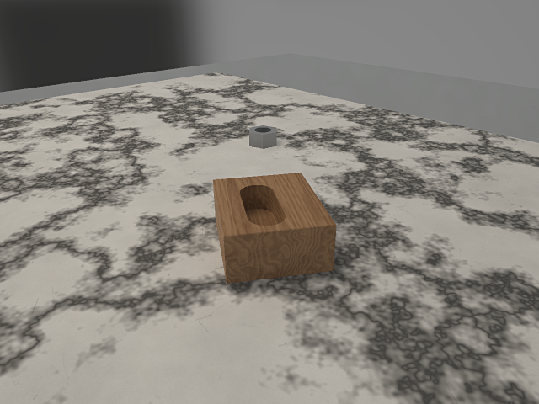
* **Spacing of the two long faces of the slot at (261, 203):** 25 millimeters
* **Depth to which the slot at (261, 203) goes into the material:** 20 millimeters
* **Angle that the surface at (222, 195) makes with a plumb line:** 90 degrees
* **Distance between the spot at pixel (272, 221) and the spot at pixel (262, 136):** 198 millimeters
